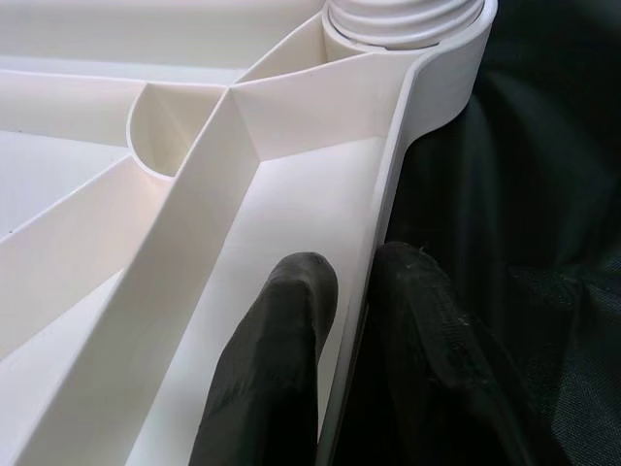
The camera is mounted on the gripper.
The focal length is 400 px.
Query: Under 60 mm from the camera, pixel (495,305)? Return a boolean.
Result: false
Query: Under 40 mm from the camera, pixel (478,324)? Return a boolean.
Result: false
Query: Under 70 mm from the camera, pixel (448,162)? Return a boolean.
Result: false
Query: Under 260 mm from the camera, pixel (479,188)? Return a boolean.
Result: true
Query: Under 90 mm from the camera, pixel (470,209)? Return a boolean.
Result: false
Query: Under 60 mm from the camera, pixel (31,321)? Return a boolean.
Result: false
